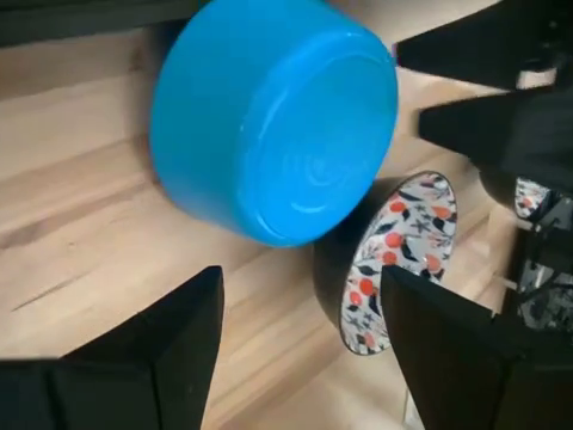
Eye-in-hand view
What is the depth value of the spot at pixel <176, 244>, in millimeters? Its depth is about 188 mm.
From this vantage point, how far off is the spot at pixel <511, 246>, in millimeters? Estimated at 566 mm.
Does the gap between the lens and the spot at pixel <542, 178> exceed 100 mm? Yes.
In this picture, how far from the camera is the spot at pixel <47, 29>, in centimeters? Around 11.3 cm.
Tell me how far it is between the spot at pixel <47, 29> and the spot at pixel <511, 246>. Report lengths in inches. Straight line: 24.0 in.
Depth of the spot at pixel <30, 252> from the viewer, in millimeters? Estimated at 144 mm.
